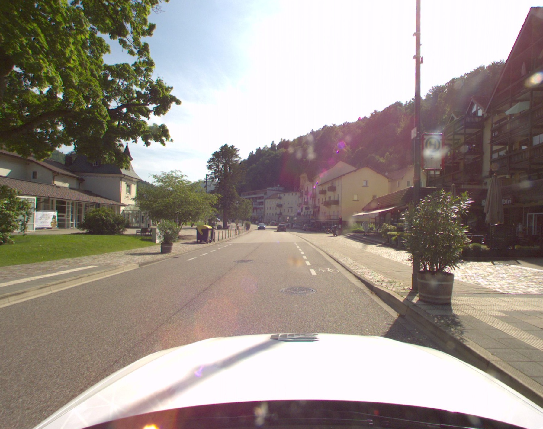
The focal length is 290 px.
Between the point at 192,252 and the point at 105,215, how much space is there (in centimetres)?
941

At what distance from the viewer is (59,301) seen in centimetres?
627

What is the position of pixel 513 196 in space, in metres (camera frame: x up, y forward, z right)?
(1.21, 19.21, 16.78)

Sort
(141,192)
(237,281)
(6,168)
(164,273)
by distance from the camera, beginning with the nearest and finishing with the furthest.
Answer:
(237,281) → (164,273) → (141,192) → (6,168)

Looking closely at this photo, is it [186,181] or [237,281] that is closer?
[237,281]

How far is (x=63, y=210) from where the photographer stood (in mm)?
36630

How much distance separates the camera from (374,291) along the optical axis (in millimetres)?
6460

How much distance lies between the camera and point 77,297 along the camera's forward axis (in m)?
6.51

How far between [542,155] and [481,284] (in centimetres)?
1992

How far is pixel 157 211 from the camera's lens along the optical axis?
27.8m

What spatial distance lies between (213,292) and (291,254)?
25.8 ft

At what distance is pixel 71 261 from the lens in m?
11.1

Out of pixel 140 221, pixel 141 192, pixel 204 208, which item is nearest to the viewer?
pixel 141 192

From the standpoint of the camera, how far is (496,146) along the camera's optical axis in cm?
2692

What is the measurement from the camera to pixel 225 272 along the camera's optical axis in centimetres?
932

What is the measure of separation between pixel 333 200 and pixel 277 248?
53180 mm

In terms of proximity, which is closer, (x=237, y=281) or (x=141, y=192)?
(x=237, y=281)

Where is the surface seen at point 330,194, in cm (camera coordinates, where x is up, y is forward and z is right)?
(481, 7153, 1471)

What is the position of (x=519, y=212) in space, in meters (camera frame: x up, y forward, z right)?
(0.16, 23.95, 21.44)

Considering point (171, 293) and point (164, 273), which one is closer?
point (171, 293)

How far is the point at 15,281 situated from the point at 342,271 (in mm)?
8554

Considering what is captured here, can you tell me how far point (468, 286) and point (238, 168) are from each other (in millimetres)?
54947

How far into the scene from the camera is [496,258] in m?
11.6
